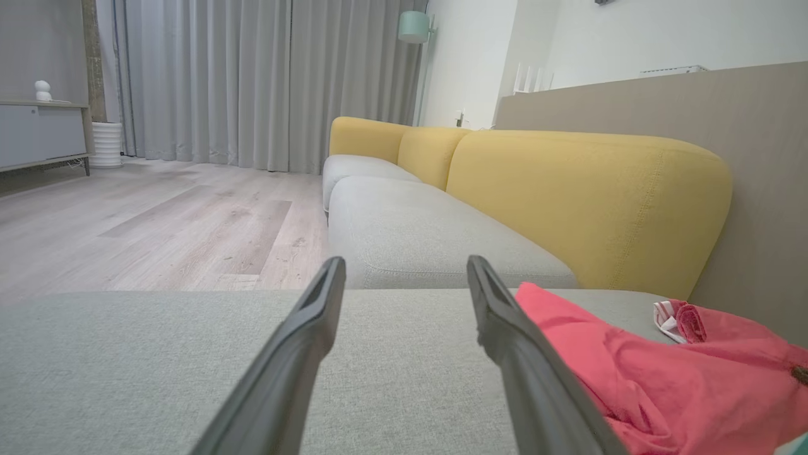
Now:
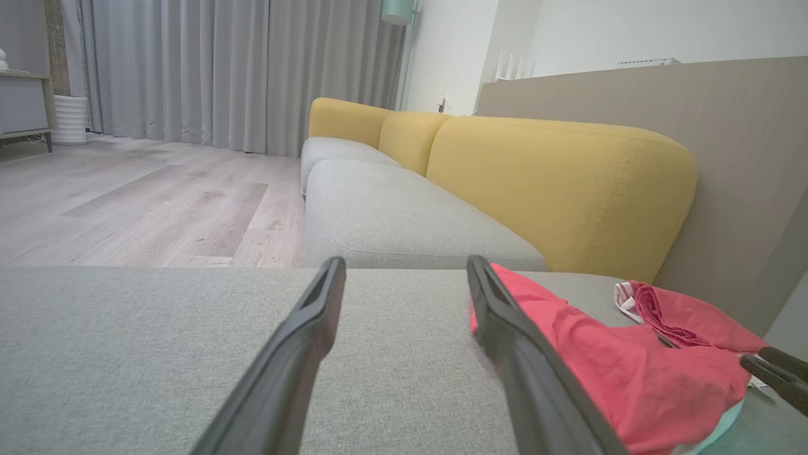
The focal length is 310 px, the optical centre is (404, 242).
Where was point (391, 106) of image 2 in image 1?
[409, 122]
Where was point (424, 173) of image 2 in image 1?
[444, 188]
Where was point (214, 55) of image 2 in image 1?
[240, 80]
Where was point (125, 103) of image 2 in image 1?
[157, 128]
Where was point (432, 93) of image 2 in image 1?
[450, 108]
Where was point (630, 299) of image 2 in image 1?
[671, 319]
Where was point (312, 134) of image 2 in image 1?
[333, 152]
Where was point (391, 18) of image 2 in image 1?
[407, 37]
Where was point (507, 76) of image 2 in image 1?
[526, 88]
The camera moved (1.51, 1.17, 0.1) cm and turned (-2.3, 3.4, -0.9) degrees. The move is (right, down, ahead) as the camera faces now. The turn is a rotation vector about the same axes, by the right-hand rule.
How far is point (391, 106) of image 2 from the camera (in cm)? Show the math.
Match in image 1: (409, 122)
Lens distortion: small
With the camera's turn undone = (409, 122) rotated by (2.3, -3.4, 0.9) degrees = (393, 107)
Shift in x = 393 - 391 = 2 px, too small to triangulate
Depth by eye ~ 339.6 cm
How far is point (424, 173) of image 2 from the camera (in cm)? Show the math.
Match in image 1: (444, 188)
Lens distortion: small
With the camera's turn undone = (444, 188) rotated by (2.3, -3.4, 0.9) degrees = (427, 176)
Shift in x = 427 - 424 = 3 px, too small to triangulate
Depth by eye ~ 171.7 cm
